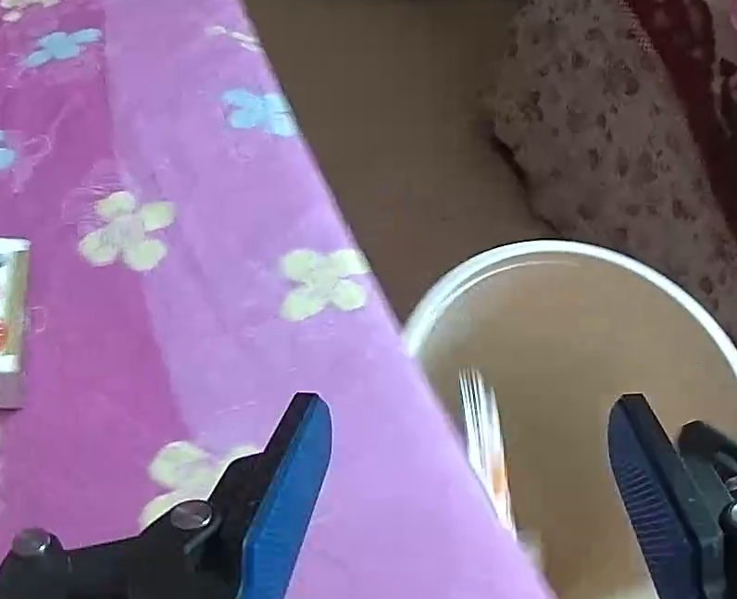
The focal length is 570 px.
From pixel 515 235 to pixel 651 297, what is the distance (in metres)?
0.505

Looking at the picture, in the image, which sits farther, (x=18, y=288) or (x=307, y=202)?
(x=307, y=202)

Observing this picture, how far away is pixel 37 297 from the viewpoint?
0.187 meters

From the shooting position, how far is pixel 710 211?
54.5 cm

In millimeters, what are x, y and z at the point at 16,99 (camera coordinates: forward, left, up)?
(235, 183, 94)

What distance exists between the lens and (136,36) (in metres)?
0.279

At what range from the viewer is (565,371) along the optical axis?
46.3cm

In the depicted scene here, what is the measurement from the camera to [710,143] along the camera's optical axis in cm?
51.4

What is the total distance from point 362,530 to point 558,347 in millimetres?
318

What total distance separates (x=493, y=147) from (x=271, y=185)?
0.817m

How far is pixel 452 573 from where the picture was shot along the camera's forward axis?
0.166 metres

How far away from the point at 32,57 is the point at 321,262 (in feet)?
0.683

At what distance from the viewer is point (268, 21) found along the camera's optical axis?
1069 mm

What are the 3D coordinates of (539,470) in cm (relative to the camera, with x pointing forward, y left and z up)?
(51.5, -16.0, -16.8)

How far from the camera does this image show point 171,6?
302mm

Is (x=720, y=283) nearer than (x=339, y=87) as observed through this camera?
Yes

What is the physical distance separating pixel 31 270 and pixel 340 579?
0.509 ft

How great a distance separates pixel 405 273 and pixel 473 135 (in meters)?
0.353

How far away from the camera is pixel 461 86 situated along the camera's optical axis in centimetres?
107.0

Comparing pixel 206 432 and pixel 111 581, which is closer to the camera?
pixel 111 581

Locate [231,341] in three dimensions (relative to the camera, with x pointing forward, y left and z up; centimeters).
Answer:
(19.7, 4.8, -1.5)

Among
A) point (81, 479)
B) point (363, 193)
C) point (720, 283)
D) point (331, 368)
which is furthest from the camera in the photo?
point (363, 193)

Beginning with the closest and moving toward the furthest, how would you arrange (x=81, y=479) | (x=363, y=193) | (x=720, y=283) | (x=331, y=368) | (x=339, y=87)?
(x=81, y=479), (x=331, y=368), (x=720, y=283), (x=363, y=193), (x=339, y=87)
